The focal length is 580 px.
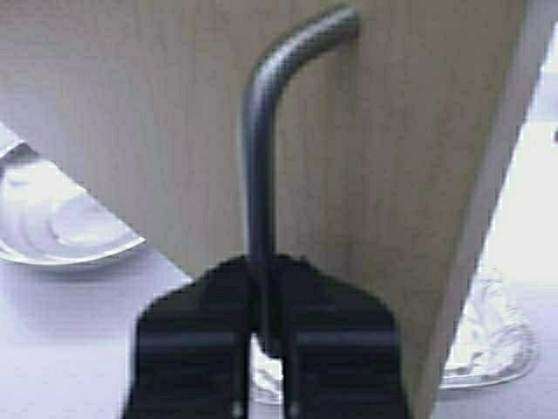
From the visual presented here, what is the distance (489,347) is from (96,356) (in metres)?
0.452

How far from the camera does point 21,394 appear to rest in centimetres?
65.9

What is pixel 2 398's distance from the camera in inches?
25.82

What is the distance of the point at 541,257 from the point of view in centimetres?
74.1

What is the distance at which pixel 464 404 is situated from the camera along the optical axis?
0.604m

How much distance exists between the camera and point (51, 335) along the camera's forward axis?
0.716m

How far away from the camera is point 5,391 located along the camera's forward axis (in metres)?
0.662

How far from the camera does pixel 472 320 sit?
0.670m

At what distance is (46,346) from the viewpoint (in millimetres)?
705

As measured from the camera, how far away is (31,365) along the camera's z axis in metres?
0.686

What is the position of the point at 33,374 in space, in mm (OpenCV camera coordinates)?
(-289, 175, 677)

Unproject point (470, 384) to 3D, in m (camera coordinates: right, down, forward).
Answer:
(0.196, 0.165, 0.598)

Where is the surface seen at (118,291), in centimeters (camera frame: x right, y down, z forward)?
(-21.2, 8.8, 75.8)
